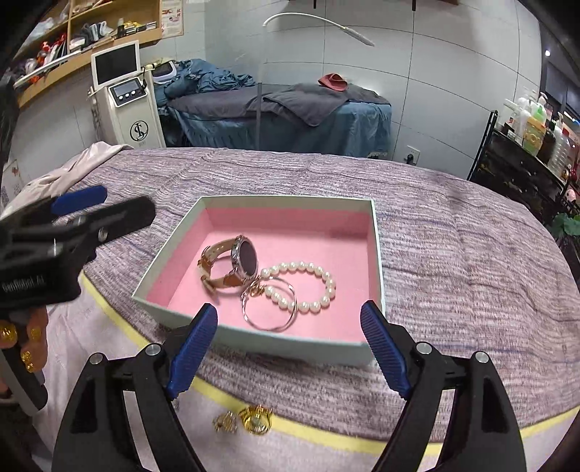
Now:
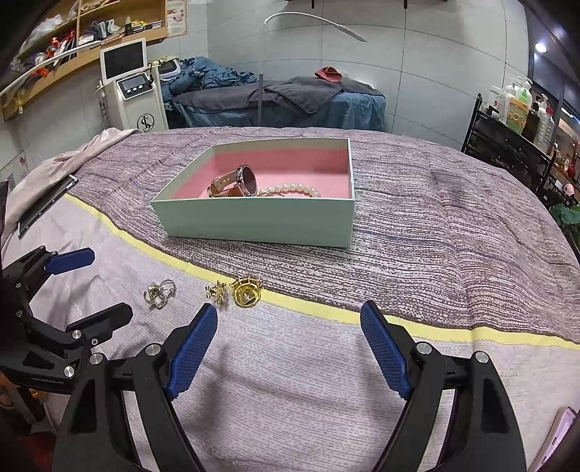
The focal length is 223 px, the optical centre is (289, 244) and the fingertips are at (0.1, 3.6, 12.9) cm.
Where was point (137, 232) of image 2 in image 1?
[124, 311]
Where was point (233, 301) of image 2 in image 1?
[243, 429]
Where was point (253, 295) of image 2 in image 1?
[264, 425]
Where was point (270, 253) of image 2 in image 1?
[279, 370]
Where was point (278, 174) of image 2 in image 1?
[283, 238]
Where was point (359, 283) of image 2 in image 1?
[374, 410]
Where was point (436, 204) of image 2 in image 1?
[464, 285]
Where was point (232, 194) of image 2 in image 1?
[227, 282]
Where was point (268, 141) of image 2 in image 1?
[272, 198]
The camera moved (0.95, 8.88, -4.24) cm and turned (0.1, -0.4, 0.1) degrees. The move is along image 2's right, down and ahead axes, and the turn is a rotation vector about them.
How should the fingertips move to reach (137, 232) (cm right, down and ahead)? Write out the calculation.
In image 1: (124, 311)
Lens distortion: too large to triangulate
Estimated depth ≈ 23.1 cm
Right of the camera ≈ -19.0 cm
Down from the camera ≈ -1.5 cm
From the fingertips = (right, down, depth) - fingertips = (-19.0, -1.5, 23.1) - (0.1, 3.6, 12.9) = (-19.1, -5.1, 10.2) cm
Between the fingers? no
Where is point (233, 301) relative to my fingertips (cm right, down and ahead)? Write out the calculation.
In image 1: (243, 429)
Lens distortion: too large to triangulate
Estimated depth ≈ 15.9 cm
Right of the camera ≈ -4.2 cm
Down from the camera ≈ 4.3 cm
From the fingertips = (right, down, depth) - fingertips = (-4.2, 4.3, 15.9) - (0.1, 3.6, 12.9) = (-4.3, 0.7, 3.0) cm
Between the fingers? no
